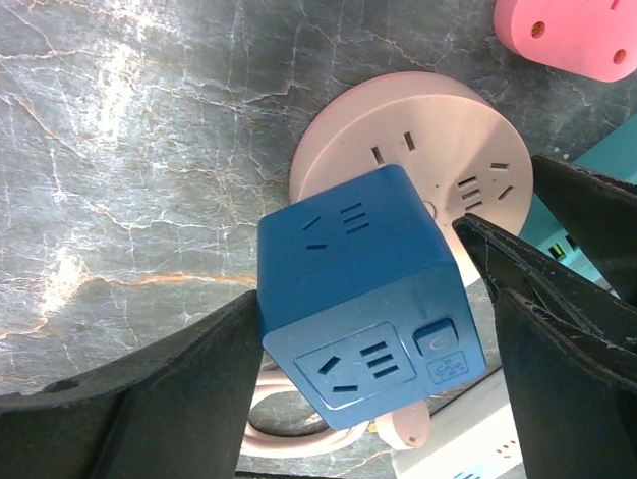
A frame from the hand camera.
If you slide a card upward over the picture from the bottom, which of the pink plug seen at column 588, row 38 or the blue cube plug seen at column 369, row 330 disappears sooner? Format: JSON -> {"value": "the blue cube plug"}
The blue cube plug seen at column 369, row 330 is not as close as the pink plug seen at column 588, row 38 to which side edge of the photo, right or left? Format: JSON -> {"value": "right"}
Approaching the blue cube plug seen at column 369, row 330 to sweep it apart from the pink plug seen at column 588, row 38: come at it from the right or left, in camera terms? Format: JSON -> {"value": "right"}
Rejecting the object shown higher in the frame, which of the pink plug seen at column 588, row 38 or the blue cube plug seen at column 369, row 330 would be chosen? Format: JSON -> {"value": "the blue cube plug"}
